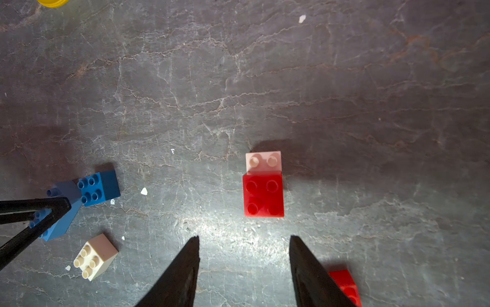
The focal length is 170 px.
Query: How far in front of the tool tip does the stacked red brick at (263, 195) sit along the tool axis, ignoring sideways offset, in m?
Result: 0.044 meters.
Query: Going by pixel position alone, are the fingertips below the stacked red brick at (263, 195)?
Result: Yes.
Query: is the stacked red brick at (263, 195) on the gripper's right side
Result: Yes.
